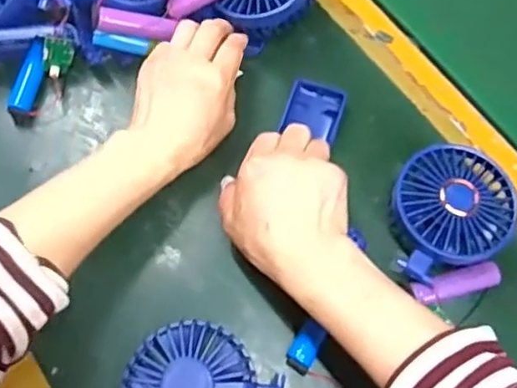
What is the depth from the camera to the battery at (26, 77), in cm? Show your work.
Opposite edges: (40, 38), (17, 115)
Actual size across the line of sight ≈ 6.5 cm
Size in the image = √((40 - 17)² + (115 - 38)²) = 80 px
Focal length ≈ 620 px
Depth = focal length × actual size / size in the image = 620 × 6.5 / 80 = 50.4 cm
